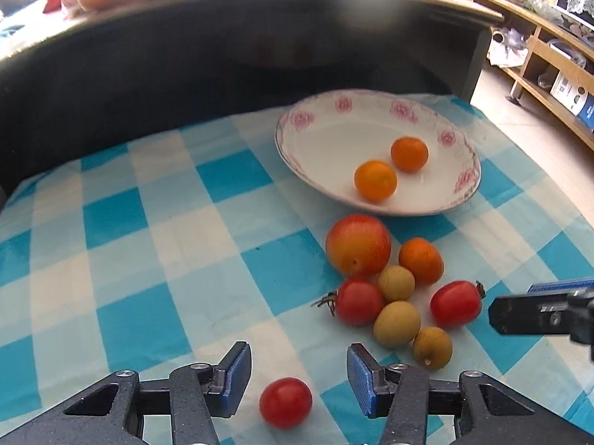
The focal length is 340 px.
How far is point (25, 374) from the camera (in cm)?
16.7
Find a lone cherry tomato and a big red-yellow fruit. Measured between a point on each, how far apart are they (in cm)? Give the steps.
Lone cherry tomato: at (286, 403), depth ≈ 16.2 cm
Big red-yellow fruit: at (358, 245), depth ≈ 20.8 cm
Offset in the image plane ≈ 9.2 cm
Depth offset = 20.8 − 16.2 = 4.6 cm
Straight-line distance = √(offset in the image plane² + depth offset²) = √(9.2² + 4.6²) = 10.3 cm
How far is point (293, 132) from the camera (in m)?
0.288
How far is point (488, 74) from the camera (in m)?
1.185
